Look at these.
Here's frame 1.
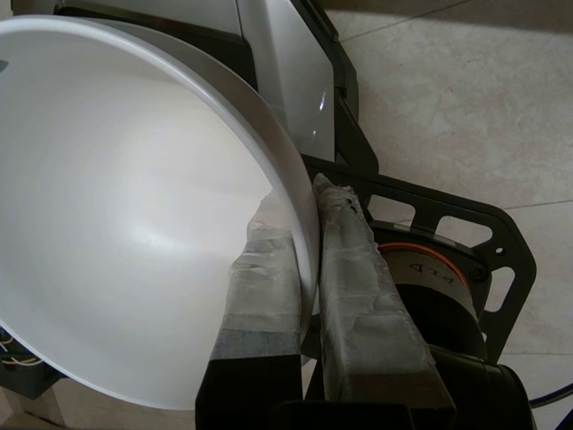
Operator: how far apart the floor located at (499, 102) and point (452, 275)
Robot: ~47.2 cm
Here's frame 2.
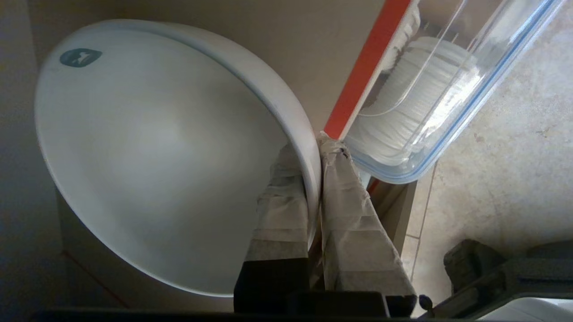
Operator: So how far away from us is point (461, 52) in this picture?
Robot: ~26.6 cm
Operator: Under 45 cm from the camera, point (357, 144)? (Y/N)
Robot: Y
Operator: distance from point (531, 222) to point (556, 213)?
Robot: ~4.1 cm
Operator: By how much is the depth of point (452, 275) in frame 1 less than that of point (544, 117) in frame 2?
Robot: 23.8 cm
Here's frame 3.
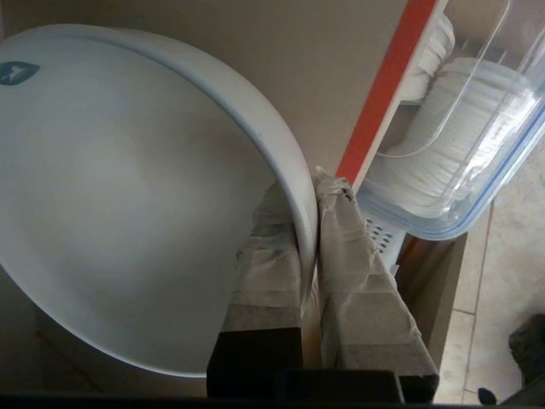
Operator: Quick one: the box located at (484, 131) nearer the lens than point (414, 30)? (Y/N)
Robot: N
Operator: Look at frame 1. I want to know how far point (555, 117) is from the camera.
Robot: ~60.2 cm
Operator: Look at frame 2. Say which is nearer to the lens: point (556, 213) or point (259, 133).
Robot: point (259, 133)
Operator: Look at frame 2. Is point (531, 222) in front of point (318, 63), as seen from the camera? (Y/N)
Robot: N
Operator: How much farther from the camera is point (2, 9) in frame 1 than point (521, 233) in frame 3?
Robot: 21.9 cm
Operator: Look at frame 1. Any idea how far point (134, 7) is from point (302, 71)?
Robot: ~21.2 cm
